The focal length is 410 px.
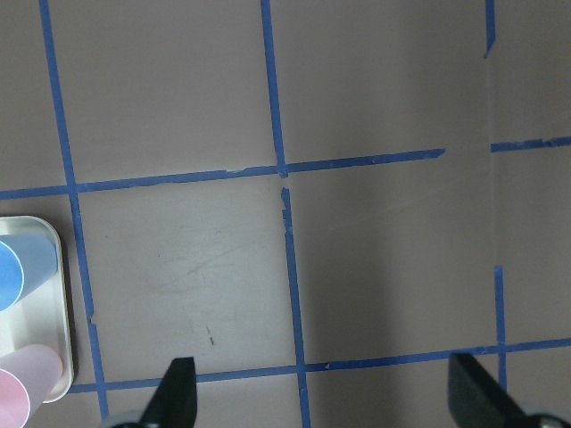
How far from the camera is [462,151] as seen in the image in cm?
47.0

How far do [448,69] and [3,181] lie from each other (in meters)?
0.52

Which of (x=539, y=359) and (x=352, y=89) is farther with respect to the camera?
(x=539, y=359)

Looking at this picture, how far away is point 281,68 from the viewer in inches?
18.08

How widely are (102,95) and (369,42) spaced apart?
11.94 inches

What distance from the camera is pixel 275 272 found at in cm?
48.4

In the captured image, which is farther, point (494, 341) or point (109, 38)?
point (494, 341)

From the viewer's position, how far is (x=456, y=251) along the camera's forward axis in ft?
1.58

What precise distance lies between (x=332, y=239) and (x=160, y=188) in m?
0.21

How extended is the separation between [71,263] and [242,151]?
0.781 feet

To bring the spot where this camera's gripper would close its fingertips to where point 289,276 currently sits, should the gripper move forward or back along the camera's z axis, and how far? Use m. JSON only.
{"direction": "forward", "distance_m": 0.324}

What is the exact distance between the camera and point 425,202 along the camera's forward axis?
0.48m

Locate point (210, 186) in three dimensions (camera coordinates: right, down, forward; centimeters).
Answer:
(-8.9, -3.3, 47.3)

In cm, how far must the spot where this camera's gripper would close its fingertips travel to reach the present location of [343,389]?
37.6

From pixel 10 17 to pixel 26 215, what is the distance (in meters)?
0.22

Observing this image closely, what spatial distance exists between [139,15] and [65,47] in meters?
0.09

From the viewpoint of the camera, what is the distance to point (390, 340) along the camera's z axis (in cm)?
49.3

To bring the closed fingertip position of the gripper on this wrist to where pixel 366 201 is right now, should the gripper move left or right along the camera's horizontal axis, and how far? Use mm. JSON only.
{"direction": "right", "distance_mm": 77}

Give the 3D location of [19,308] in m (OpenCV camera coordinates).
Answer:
(-0.316, 0.109, 0.485)

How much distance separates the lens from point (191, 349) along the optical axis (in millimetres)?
493

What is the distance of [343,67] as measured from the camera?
459 mm

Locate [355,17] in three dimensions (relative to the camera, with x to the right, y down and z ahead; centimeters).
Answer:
(7.4, -21.8, 45.4)

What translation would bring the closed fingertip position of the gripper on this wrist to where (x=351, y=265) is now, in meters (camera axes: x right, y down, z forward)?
(0.062, 0.001, 0.323)

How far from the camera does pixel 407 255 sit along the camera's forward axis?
48.3cm
